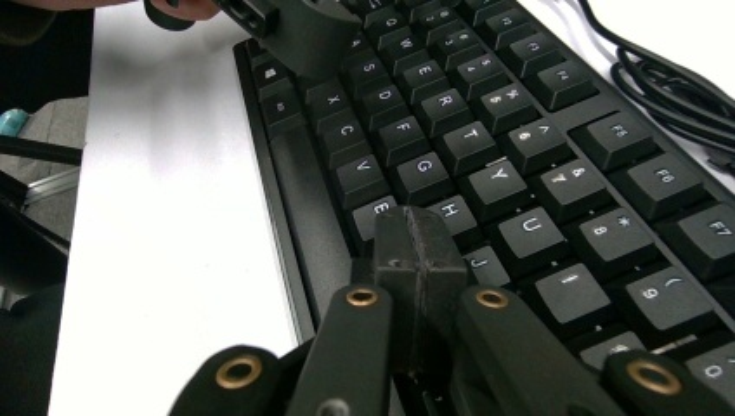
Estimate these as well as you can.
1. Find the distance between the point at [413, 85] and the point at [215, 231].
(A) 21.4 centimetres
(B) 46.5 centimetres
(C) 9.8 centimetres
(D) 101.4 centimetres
(C)
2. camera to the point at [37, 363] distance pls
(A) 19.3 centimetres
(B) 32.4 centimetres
(A)
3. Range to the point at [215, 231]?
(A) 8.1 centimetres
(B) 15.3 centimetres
(B)
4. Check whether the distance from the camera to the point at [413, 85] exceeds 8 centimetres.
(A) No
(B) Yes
(B)
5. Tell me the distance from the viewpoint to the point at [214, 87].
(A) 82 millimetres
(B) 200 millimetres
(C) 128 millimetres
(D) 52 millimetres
(B)
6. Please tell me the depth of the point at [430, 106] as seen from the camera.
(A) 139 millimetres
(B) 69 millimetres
(A)
